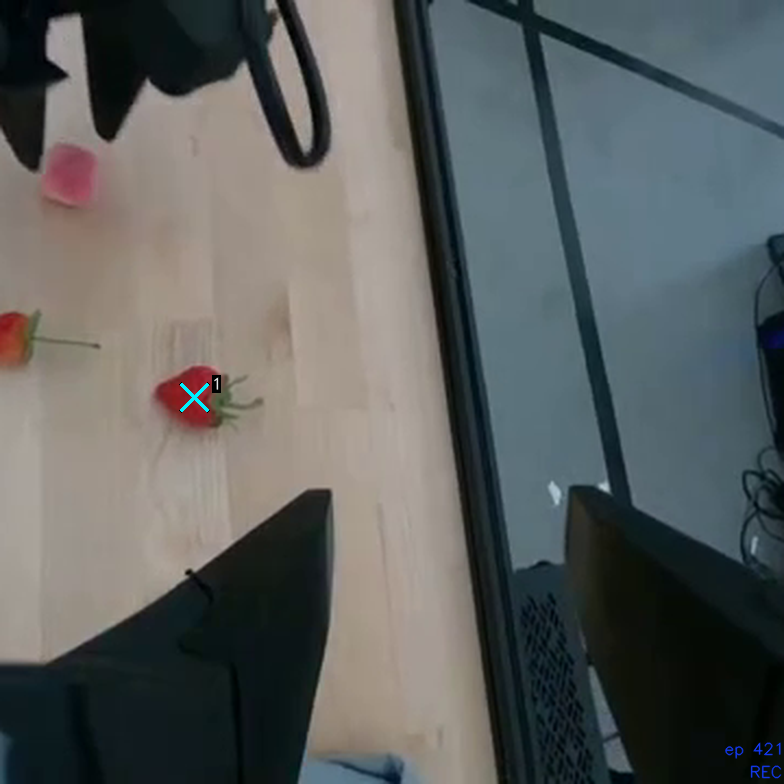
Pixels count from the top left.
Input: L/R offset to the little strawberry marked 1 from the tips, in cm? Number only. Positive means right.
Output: -10.6
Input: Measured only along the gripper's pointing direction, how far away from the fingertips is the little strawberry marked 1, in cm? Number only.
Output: 24.9
